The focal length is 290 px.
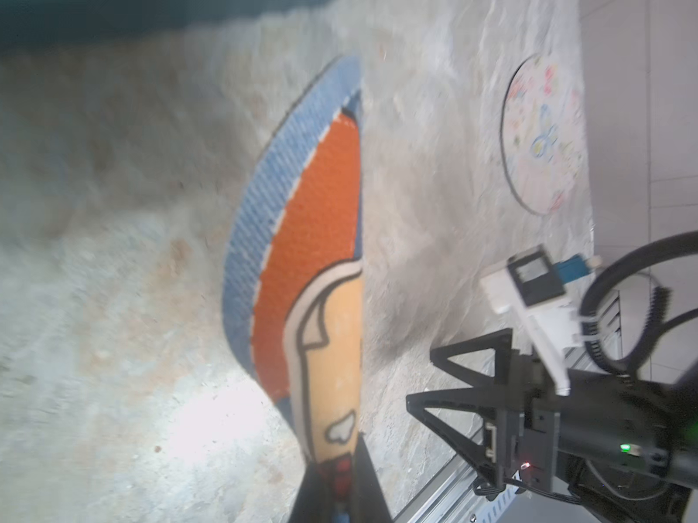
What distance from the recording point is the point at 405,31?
25.4 cm

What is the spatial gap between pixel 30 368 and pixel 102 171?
4.15 inches

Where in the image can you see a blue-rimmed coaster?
(309,253)

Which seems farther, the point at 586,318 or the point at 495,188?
the point at 495,188

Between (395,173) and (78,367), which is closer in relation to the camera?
(78,367)

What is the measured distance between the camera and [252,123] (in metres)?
0.20

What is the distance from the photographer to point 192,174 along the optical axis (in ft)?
0.60

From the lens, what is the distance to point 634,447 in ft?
0.61

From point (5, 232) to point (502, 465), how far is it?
12.77 inches

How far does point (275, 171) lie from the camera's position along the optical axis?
6.6cm

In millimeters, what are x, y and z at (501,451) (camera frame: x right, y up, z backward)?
(107, -126, -204)

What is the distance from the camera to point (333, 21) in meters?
0.22

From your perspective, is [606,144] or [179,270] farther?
[606,144]

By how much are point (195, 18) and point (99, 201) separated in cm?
11.5

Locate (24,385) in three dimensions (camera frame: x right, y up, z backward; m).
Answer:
(-0.173, -0.062, -0.150)

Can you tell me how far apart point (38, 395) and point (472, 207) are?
1.195 feet

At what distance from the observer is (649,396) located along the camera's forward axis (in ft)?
0.64

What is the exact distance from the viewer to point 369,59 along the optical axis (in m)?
0.24
